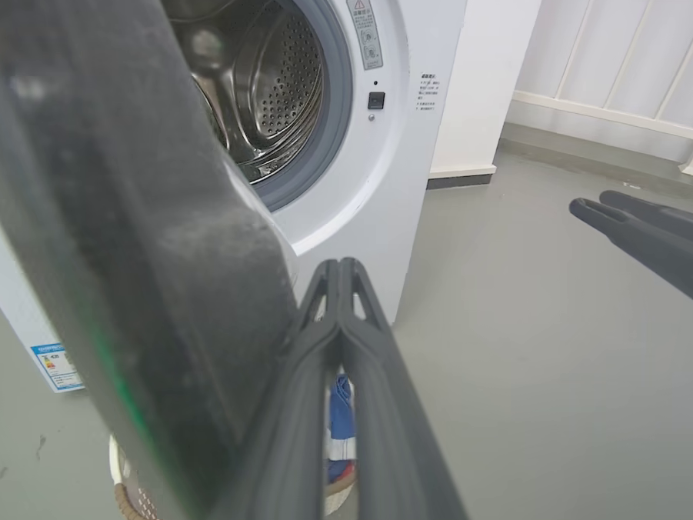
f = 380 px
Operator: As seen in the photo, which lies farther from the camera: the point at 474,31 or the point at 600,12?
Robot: point at 600,12
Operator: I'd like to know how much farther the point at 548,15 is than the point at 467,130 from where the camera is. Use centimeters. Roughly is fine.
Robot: 29
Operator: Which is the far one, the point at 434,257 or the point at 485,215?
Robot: point at 485,215
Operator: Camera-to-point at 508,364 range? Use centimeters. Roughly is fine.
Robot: 77
